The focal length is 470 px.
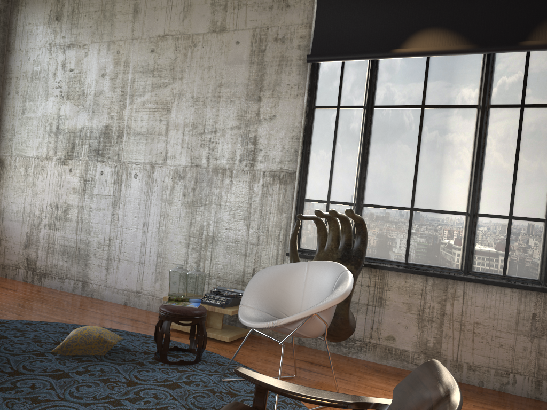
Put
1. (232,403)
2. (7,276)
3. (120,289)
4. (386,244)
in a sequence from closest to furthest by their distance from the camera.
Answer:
(232,403) < (386,244) < (120,289) < (7,276)

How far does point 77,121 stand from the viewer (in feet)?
22.0

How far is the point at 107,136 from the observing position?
21.1ft

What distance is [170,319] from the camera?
13.2 ft

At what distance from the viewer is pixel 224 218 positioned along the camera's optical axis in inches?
220

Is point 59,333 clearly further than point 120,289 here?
No

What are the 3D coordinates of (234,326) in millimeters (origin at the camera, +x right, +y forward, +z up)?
(-433, 5292, -1188)

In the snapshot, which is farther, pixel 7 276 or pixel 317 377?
pixel 7 276

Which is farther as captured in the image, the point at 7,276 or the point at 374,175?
the point at 7,276

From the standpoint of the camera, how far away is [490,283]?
4283 millimetres

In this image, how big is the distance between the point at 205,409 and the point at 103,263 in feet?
12.3

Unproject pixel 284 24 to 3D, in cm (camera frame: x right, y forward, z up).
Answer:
(13, 535, 221)

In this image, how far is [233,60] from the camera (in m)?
5.62

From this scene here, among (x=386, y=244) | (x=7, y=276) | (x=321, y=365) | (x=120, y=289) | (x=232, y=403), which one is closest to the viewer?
(x=232, y=403)

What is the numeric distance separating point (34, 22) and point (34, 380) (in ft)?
19.5

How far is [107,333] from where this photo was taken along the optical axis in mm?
4164

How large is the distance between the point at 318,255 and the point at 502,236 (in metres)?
1.71

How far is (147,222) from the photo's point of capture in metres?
6.07

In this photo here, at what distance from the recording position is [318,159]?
17.1 ft

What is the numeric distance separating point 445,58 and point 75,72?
5.01 m

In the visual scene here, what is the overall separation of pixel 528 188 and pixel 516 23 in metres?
1.50

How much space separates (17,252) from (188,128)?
11.3ft

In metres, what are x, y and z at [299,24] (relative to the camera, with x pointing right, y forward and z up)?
(0.29, 5.27, 2.18)
